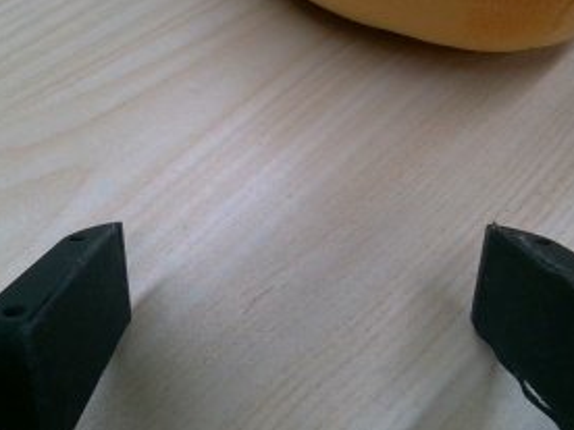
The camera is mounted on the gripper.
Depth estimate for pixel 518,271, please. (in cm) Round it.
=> Around 8 centimeters
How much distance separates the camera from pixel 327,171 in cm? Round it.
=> Around 12 centimeters
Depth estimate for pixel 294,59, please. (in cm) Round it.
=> Around 14 centimeters
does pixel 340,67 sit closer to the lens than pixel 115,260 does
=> Nope
